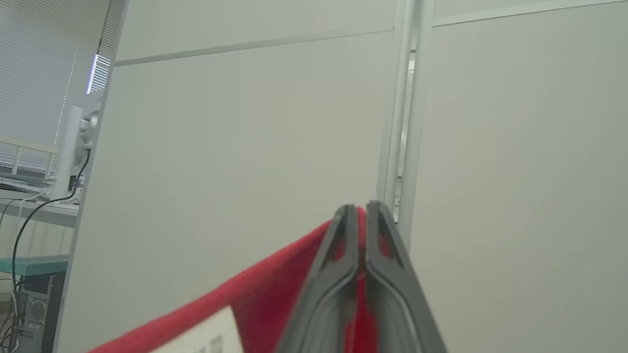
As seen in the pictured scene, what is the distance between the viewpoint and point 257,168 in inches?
27.39

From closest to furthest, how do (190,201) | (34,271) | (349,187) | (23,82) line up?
(349,187)
(190,201)
(34,271)
(23,82)

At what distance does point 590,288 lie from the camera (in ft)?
1.35

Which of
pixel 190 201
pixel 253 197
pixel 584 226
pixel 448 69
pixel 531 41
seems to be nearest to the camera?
pixel 584 226

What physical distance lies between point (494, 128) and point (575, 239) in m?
0.18

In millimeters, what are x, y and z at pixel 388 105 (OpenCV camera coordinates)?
(119, -116, 579)

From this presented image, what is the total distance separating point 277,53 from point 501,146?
439 mm

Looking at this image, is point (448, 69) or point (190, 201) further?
point (190, 201)

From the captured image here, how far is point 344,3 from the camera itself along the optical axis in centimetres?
64.1

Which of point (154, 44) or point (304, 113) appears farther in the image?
point (154, 44)

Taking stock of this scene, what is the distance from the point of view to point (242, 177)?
0.71 meters

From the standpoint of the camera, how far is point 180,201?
0.79 metres

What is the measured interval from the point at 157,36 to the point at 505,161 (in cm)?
78.6

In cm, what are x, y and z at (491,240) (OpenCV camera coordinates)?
(24.6, 9.0, 47.7)

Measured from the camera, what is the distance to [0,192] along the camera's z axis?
4.869ft

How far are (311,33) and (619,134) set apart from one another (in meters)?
0.51

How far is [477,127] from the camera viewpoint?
50.4 cm

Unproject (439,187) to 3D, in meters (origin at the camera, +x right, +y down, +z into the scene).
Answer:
(0.187, 0.016, 0.524)

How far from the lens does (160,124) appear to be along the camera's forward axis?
838 mm

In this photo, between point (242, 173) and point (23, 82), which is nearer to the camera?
point (242, 173)

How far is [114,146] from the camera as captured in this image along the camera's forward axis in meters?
0.92

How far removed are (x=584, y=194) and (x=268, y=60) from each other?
1.879 ft

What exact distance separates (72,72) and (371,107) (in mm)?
2760
